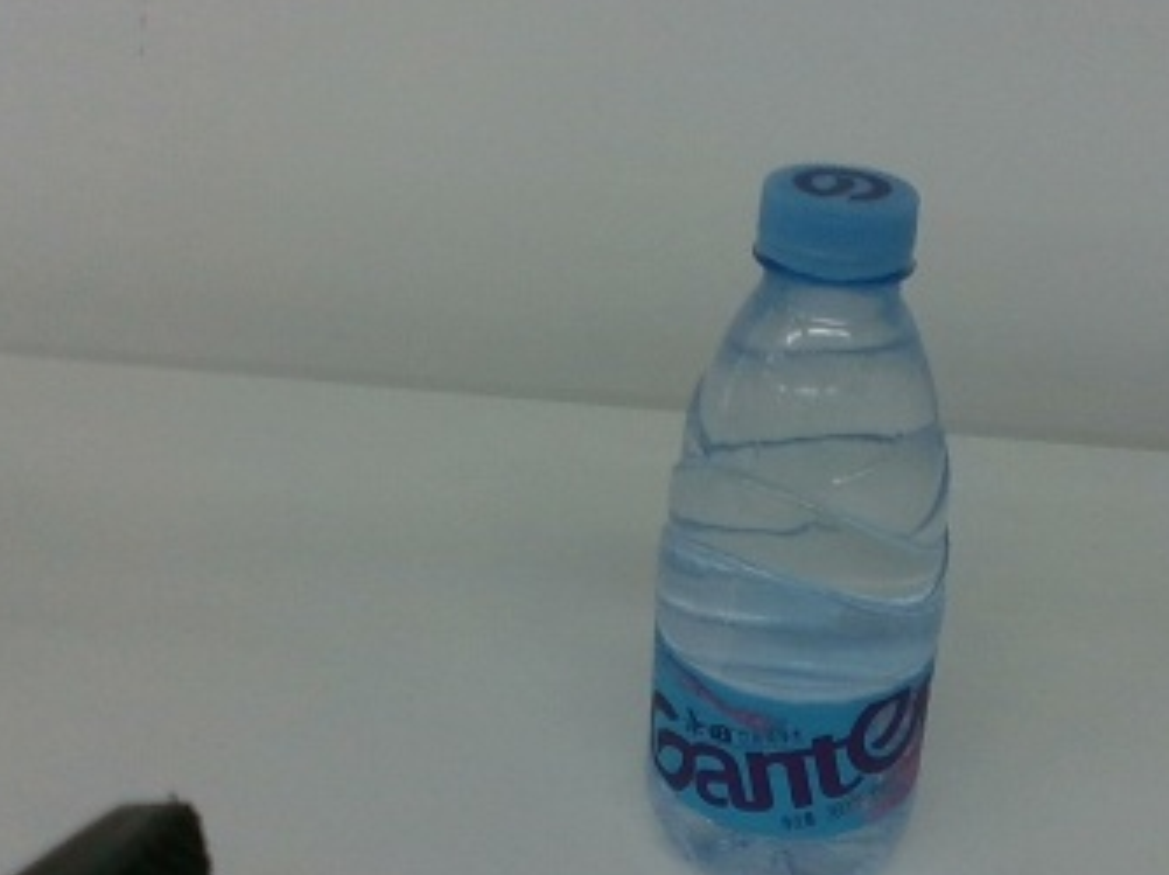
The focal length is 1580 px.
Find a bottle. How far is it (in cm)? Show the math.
Location: (803, 537)
Edges: (669, 520), (948, 540)
Apparent size = √((948 − 669)² + (540 − 520)²) = 280 px
True size ≈ 6.1 cm
Distance = focal length × true size ÷ apparent size = 1580 × 6.1 ÷ 280 = 34.4 cm
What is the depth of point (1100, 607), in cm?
51.3
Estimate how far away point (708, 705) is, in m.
0.347
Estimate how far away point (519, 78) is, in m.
0.584
